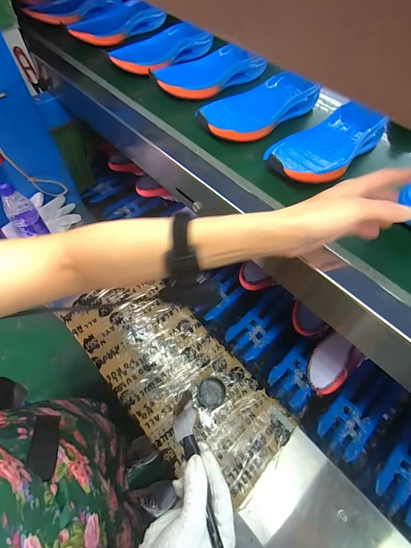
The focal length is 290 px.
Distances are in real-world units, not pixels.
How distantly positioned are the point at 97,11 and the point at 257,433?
992mm

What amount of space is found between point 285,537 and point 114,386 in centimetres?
41.9

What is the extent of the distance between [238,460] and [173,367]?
0.22 m

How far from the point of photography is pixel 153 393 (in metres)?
0.62

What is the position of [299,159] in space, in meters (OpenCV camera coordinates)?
(0.138, -0.168, 0.425)

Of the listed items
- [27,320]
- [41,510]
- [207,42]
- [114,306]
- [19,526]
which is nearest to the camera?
[19,526]

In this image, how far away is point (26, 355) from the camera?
4.338 feet

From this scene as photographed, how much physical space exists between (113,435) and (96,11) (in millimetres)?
967

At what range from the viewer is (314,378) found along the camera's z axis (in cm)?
65.7

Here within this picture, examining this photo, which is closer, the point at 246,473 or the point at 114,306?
the point at 246,473

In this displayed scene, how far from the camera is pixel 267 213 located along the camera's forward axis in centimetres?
28.2

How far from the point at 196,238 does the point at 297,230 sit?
0.10m

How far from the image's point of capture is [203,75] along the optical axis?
21.76 inches

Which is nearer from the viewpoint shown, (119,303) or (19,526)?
(19,526)

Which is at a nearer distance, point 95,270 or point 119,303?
point 95,270

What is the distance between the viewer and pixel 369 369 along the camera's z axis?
68.1cm

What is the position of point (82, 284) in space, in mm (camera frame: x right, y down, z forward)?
(-132, 11, 312)

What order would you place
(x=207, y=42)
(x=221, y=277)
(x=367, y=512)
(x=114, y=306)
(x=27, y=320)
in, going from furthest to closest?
(x=27, y=320) > (x=221, y=277) > (x=114, y=306) > (x=207, y=42) > (x=367, y=512)

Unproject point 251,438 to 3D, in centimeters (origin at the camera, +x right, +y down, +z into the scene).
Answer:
(9.2, 32.9, 57.9)

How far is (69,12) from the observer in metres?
0.67

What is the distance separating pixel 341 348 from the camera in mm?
647

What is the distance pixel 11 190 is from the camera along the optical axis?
62.2 cm

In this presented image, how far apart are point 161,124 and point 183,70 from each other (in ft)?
0.49
